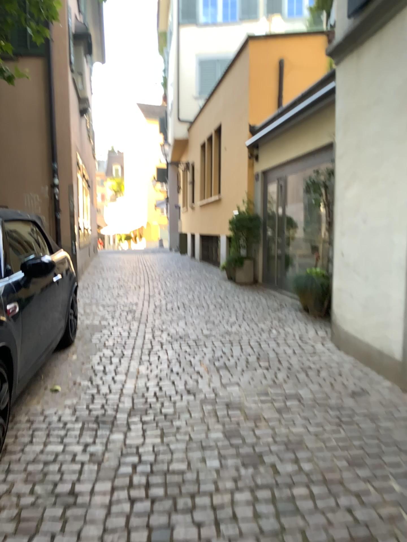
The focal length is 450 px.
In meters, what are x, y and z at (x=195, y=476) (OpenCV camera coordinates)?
(-0.04, 1.08, 2.30)

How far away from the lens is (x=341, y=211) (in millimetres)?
4395

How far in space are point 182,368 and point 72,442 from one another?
1.49 meters

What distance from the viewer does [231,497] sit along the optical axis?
212 cm

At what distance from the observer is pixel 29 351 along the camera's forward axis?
126 inches

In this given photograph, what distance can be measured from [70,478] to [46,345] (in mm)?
1682

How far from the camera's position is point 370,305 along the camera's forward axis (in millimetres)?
3809

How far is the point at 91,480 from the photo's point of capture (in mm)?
2277

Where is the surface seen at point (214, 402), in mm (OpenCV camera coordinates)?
(83, 992, 3244)

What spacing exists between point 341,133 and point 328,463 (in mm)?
3124

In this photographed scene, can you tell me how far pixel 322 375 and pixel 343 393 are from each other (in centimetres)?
42

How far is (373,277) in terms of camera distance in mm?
3758

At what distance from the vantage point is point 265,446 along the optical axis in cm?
257

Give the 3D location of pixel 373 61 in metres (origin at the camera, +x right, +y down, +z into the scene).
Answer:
(1.39, -1.67, 3.68)

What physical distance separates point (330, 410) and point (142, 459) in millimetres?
1329

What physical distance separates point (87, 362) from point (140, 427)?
1487 millimetres

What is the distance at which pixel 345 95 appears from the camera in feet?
13.8

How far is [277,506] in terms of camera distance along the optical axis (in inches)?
80.2
